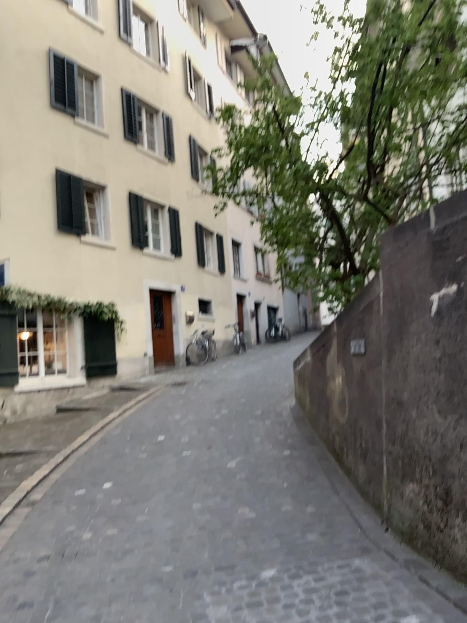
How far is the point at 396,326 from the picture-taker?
363 centimetres

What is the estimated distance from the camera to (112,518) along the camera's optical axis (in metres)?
4.36

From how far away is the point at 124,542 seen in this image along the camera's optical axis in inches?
152

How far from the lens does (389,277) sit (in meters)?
3.74

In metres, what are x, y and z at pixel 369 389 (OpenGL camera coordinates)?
(1.05, -0.62, -4.07)

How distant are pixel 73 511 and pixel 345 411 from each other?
103 inches

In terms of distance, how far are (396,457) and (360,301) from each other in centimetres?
145

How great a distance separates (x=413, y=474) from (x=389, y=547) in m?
0.52

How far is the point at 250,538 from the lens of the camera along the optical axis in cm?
373

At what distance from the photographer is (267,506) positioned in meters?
4.30

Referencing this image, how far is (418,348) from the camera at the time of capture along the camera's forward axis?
132 inches

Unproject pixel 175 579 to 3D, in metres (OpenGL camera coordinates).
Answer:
(-0.37, -1.66, -3.22)

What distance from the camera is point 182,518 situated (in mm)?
4211

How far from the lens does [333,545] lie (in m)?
3.49

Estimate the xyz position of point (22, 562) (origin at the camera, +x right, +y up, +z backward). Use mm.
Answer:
(-1512, -1795, -3715)
